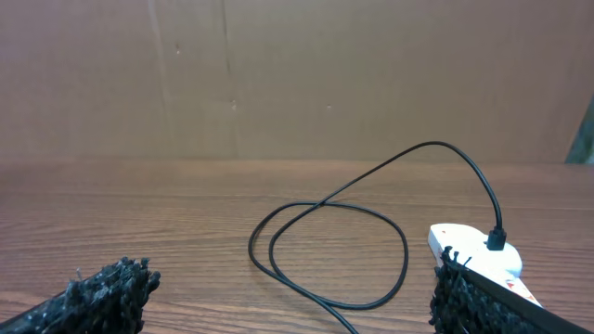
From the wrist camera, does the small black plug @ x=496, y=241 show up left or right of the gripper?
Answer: right
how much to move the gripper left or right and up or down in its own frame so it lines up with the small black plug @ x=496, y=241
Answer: 19.3 centimeters right, 11.4 centimeters down
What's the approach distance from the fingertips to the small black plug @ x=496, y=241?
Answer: 16.0 centimeters
